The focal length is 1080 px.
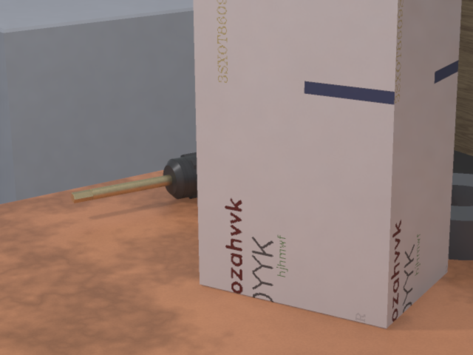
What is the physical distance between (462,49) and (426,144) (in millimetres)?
3425

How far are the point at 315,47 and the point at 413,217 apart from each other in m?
0.079

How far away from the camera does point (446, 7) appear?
425mm

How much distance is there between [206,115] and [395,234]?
3.55 inches

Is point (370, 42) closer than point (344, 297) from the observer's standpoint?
Yes

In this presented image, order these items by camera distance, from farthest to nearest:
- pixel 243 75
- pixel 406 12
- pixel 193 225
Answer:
pixel 193 225 > pixel 243 75 > pixel 406 12

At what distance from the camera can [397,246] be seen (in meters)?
0.419

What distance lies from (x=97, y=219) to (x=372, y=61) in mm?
204

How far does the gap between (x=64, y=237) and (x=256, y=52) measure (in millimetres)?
157

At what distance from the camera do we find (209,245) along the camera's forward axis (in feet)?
1.497

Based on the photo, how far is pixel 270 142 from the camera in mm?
427

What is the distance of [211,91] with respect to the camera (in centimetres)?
43.5

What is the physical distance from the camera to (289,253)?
1.430ft

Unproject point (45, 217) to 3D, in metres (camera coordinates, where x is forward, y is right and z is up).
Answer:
(0.550, -0.097, -0.020)

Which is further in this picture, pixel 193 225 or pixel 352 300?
pixel 193 225

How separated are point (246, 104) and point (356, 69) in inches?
2.01

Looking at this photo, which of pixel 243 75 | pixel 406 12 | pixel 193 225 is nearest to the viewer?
pixel 406 12

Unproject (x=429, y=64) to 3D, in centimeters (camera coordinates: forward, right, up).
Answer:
(41.9, 7.5, 4.4)

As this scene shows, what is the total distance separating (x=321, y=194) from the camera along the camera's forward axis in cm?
42.1

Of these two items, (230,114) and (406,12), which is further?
(230,114)

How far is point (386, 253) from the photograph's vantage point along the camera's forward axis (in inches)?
16.24

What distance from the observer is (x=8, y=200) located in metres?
1.490

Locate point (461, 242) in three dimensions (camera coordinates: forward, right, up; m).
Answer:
(0.487, 0.101, -0.029)
